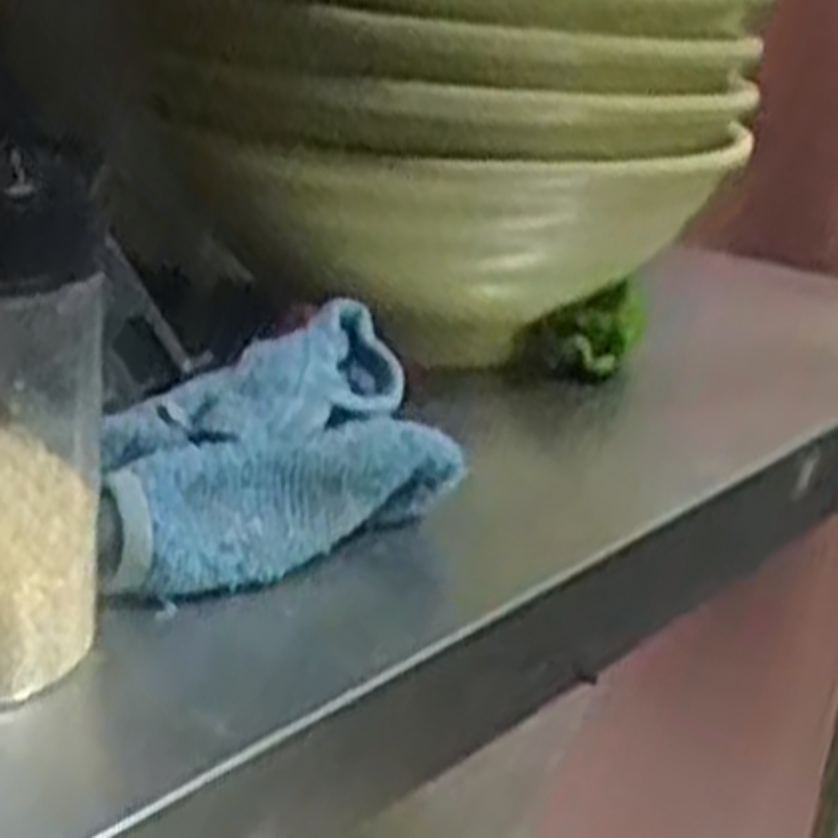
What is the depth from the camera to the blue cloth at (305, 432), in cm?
38.8
